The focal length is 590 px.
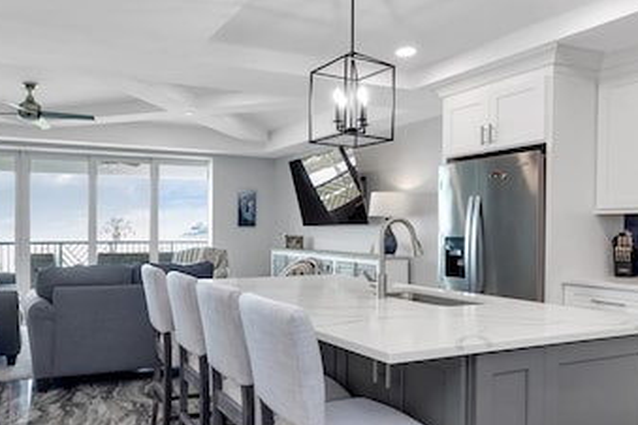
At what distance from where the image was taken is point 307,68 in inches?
177

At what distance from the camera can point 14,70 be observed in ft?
16.8

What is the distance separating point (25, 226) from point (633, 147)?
7.02 metres

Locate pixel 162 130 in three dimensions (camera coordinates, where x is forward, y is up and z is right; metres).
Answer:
(7.84, 1.08, -2.10)

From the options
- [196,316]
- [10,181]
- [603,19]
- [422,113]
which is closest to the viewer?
[196,316]

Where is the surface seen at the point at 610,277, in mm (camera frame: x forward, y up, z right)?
(4153, -448, 1891)

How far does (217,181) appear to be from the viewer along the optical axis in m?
8.89

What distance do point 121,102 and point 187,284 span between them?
5.09 m

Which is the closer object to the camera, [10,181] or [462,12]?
[462,12]

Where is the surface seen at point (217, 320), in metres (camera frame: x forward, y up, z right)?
(2.04, -0.38, -0.36)

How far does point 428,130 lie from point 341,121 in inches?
137

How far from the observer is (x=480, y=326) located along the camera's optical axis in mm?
1945

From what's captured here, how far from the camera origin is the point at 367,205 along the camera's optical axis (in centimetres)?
720

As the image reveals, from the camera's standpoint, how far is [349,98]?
10.3 feet

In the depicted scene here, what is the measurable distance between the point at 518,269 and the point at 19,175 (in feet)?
21.6

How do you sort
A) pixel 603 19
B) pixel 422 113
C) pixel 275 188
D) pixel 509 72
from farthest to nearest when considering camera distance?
1. pixel 275 188
2. pixel 422 113
3. pixel 509 72
4. pixel 603 19

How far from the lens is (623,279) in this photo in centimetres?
399

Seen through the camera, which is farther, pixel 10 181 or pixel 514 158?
pixel 10 181

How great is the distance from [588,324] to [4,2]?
10.4 feet

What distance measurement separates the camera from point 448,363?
5.71 ft

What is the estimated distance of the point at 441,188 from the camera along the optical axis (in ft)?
15.5

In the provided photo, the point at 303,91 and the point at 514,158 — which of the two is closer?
the point at 514,158

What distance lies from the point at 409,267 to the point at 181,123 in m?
3.55
